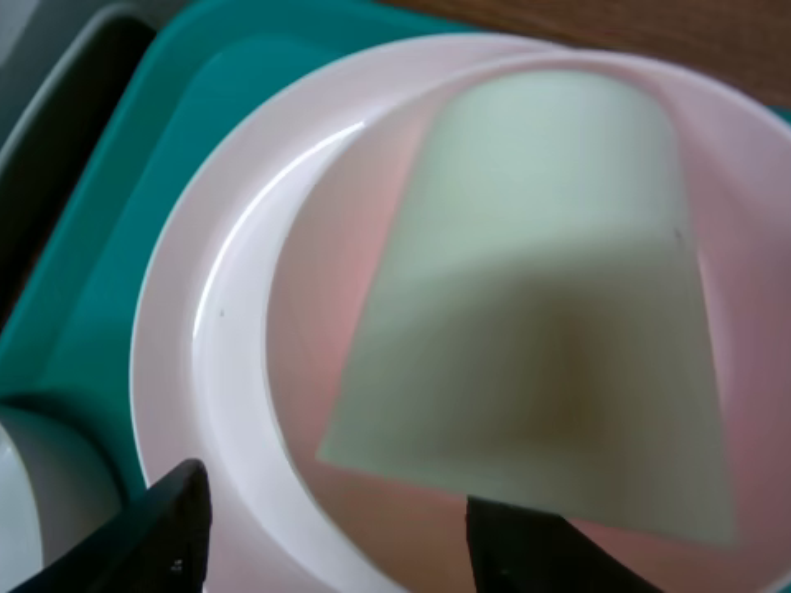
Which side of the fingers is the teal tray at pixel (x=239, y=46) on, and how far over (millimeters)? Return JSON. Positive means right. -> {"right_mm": -41}
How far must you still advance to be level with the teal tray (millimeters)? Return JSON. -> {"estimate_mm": 169}
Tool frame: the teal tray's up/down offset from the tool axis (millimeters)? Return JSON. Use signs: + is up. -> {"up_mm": 73}
